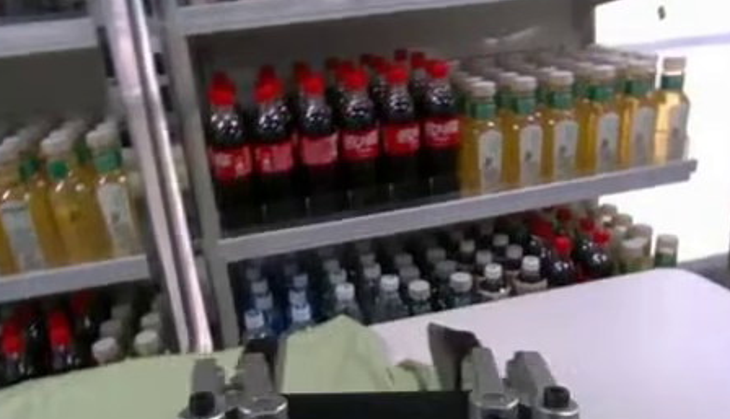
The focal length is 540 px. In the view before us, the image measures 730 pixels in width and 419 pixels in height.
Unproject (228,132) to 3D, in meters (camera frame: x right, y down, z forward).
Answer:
(-0.212, -0.118, 0.835)

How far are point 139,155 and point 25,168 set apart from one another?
0.252m

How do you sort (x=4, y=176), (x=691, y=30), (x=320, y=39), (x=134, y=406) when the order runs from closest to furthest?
(x=134, y=406)
(x=4, y=176)
(x=320, y=39)
(x=691, y=30)

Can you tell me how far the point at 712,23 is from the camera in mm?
1552

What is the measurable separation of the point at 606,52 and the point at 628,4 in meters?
0.315

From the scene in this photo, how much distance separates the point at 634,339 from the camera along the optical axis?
389 millimetres

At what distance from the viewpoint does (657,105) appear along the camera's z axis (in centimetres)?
97.9

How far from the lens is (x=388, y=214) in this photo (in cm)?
89.8

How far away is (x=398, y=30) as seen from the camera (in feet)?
3.856

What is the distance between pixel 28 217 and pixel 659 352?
83.9cm

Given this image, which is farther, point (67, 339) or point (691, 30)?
point (691, 30)

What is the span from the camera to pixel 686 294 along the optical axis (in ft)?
1.449

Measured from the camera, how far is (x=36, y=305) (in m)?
0.952

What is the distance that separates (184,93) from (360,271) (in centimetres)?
45.0

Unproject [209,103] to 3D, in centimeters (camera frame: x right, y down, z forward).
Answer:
(-26.8, -18.1, 92.4)

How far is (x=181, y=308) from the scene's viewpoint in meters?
0.760

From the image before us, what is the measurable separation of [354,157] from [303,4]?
246 millimetres

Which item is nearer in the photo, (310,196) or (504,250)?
(310,196)

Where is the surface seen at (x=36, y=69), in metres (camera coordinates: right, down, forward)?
(-0.644, -0.274, 1.041)

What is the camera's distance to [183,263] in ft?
2.443

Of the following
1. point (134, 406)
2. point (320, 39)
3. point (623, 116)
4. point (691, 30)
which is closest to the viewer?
point (134, 406)

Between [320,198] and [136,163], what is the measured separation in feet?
0.978

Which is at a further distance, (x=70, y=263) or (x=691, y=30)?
(x=691, y=30)
